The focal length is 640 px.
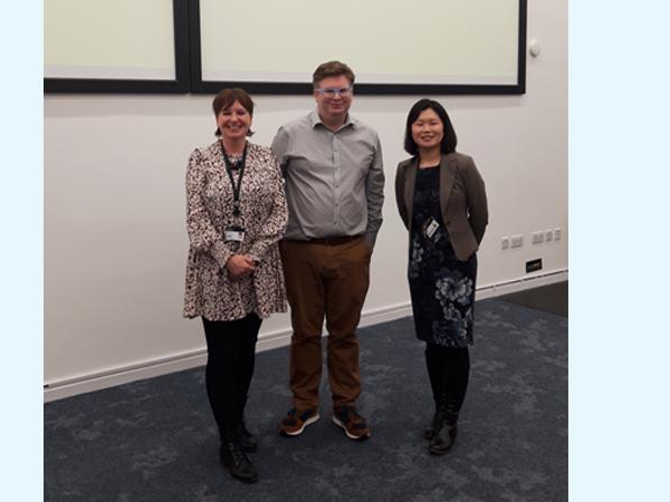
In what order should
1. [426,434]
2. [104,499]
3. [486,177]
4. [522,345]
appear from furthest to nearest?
[486,177]
[522,345]
[426,434]
[104,499]

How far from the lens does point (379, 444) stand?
2708 millimetres

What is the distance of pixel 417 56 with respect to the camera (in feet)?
14.3

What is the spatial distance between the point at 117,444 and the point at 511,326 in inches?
105

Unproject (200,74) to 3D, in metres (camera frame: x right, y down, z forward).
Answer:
(-0.72, -0.94, 3.41)

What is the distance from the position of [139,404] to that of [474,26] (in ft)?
11.3

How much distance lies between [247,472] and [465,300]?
1.06m

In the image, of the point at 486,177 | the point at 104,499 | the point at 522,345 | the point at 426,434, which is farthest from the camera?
the point at 486,177

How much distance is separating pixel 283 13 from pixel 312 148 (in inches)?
58.0

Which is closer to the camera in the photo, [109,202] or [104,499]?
[104,499]

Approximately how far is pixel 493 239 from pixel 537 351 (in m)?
1.42

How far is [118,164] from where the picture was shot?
326 centimetres

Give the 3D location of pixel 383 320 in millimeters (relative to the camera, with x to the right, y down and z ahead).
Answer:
(335, 482, 4469)

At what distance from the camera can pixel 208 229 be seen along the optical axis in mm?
2265

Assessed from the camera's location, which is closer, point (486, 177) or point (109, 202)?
point (109, 202)

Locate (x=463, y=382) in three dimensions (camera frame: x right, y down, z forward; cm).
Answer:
(53, 54, 266)

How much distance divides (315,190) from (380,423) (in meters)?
1.11

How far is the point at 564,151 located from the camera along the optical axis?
5.49 meters

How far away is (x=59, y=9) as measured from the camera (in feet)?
9.79

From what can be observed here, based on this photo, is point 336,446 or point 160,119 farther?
point 160,119

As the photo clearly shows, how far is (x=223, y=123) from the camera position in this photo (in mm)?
2318

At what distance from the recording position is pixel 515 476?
2455mm

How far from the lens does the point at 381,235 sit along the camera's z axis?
441 cm
